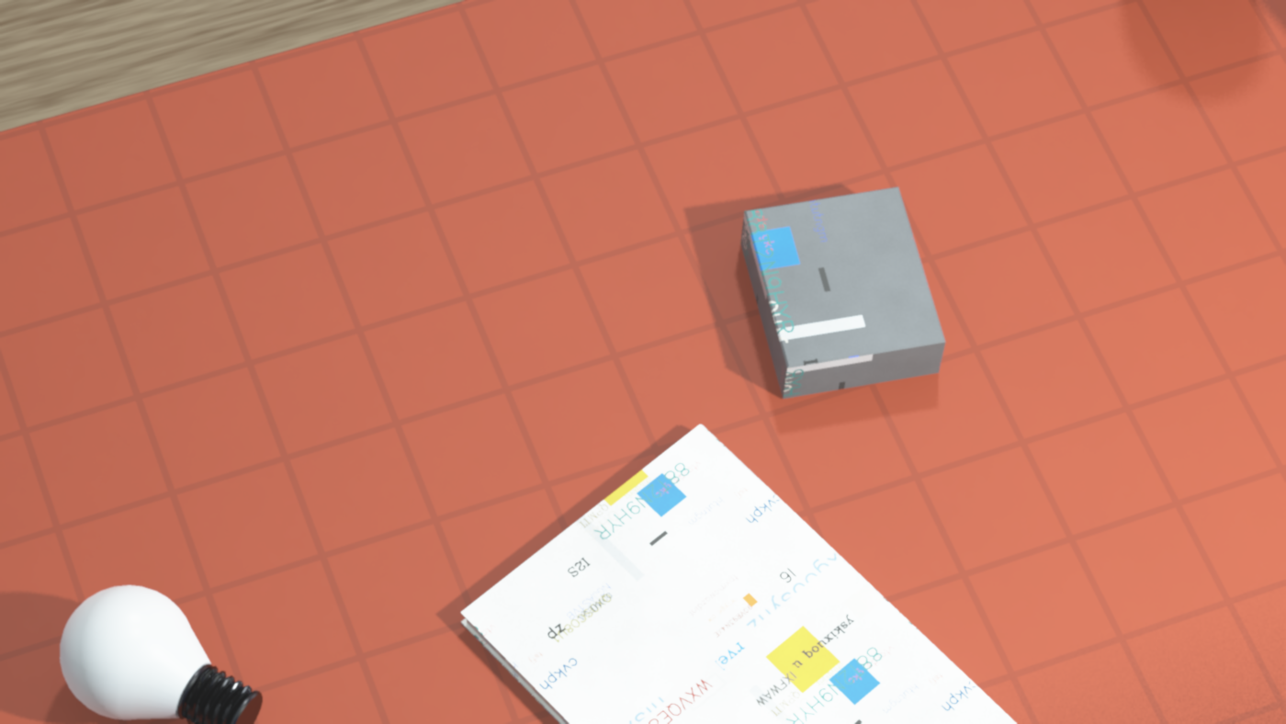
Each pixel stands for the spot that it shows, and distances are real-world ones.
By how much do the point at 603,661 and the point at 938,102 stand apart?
13.22 inches

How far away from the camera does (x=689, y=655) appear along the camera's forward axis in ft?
4.739

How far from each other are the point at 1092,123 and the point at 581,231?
0.247 meters

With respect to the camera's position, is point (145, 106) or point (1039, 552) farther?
point (145, 106)

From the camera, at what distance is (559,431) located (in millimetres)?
1509

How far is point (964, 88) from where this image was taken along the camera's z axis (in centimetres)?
161.4

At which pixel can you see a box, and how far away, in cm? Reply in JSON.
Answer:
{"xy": [841, 292], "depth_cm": 151.9}

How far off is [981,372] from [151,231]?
0.379 m

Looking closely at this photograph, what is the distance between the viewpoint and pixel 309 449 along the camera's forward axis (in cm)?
150.0

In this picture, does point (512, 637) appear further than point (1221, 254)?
No

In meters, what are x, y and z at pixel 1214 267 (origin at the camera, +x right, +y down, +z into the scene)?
(0.260, -0.043, 1.567)

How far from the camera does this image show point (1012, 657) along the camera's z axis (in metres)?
1.461

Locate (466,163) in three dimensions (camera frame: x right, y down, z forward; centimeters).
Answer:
(-8.1, -9.1, 158.1)

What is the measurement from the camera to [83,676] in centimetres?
139.4

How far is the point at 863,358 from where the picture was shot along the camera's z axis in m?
1.506

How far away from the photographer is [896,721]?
143.2cm

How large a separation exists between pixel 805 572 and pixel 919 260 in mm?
158

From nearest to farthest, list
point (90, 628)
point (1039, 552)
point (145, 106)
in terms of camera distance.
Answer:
point (90, 628)
point (1039, 552)
point (145, 106)
